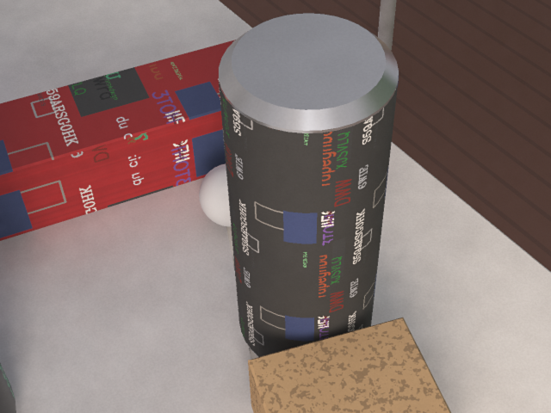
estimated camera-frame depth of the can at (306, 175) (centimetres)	25.0
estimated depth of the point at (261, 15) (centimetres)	190.3
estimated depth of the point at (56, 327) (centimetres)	35.2
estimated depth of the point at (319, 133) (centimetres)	23.8
